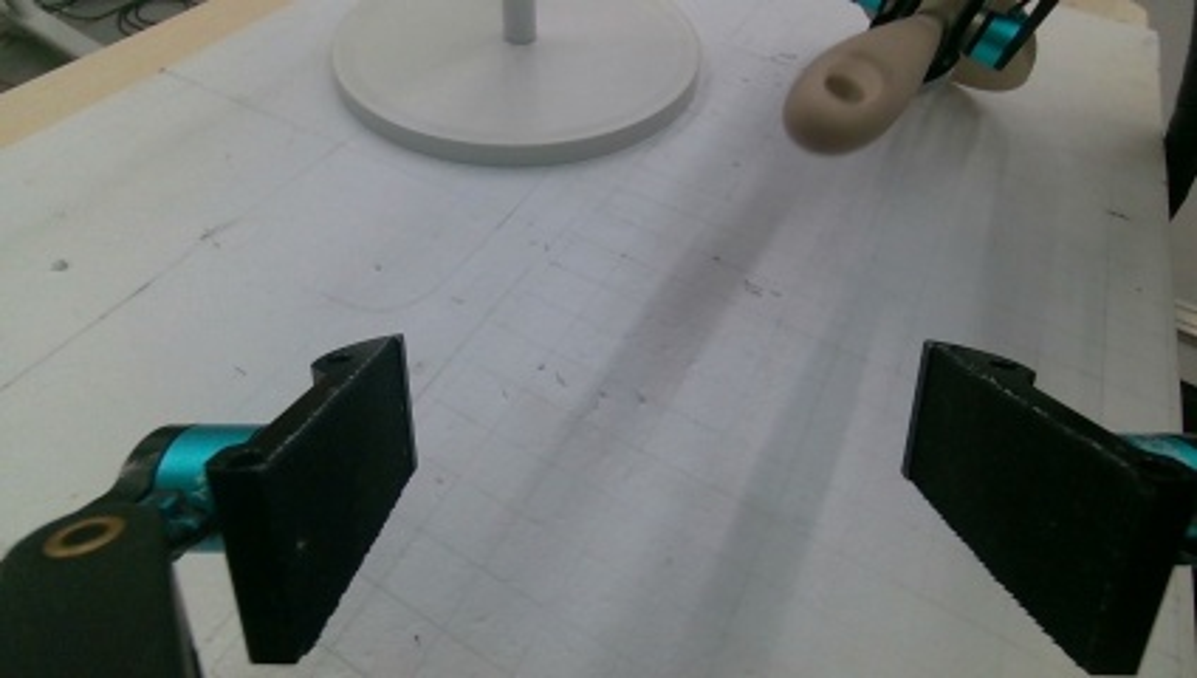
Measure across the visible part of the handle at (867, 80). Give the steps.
Real size ≈ 2.5 cm
Endpoints: (843, 44), (893, 119)
Size in the image = sqrt((893 - 843)^2 + (119 - 44)^2) = 90 px
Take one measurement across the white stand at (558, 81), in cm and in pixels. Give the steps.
Real size ≈ 18.9 cm
Endpoints: (340, 81), (695, 81)
Size in the image = 695 - 340 = 355 px
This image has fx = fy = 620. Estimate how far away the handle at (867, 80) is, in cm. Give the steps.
Distance = focal length * real size / size in the image = 620 * 2.5 / 90 = 17.2 cm
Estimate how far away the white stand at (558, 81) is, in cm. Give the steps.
Distance = focal length * real size / size in the image = 620 * 18.9 / 355 = 33.0 cm
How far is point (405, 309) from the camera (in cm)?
24.5
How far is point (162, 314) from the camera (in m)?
0.238
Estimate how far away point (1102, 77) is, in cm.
38.2
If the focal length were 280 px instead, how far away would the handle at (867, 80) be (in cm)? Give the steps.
Distance = focal length * real size / size in the image = 280 * 2.5 / 90 = 7.8 cm
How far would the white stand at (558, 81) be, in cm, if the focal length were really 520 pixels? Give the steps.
Distance = focal length * real size / size in the image = 520 * 18.9 / 355 = 27.7 cm
